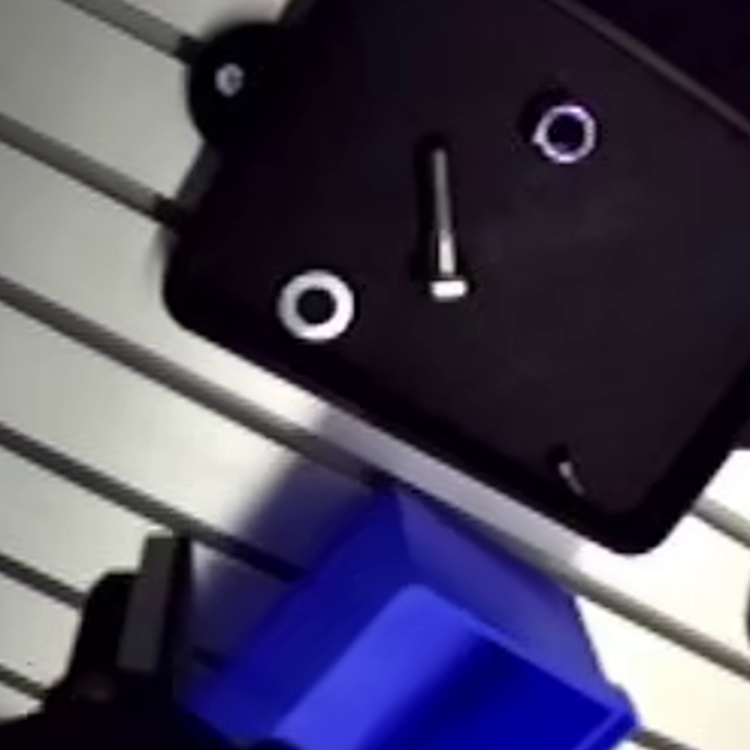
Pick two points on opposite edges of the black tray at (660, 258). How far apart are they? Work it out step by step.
Actual size ≈ 14.9 cm
Edge pixels: (372, 420), (613, 32)
Apparent size = sqrt((613 - 372)^2 + (420 - 32)^2) = 457 px
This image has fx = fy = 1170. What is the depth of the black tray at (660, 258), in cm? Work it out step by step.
Depth = focal length * actual size / apparent size = 1170 * 14.9 / 457 = 38.1 cm
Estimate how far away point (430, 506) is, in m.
0.408
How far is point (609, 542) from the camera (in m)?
0.399
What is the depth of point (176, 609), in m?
0.145
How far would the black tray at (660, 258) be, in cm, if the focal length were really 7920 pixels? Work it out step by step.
Depth = focal length * actual size / apparent size = 7920 * 14.9 / 457 = 258.2 cm
